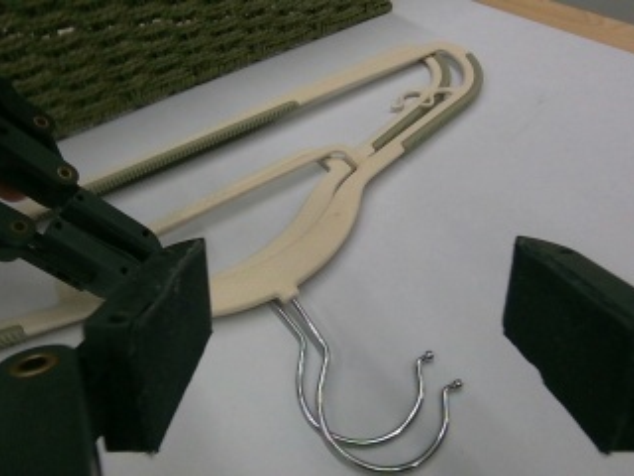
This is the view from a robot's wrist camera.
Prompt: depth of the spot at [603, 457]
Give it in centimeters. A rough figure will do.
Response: 14cm.

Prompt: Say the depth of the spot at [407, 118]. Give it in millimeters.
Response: 265mm.

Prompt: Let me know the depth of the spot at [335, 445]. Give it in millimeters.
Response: 147mm.

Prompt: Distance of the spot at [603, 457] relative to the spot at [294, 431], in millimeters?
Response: 102mm.

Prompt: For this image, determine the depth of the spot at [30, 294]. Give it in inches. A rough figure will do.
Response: 8in.

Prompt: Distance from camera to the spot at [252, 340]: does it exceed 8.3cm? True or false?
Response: True.

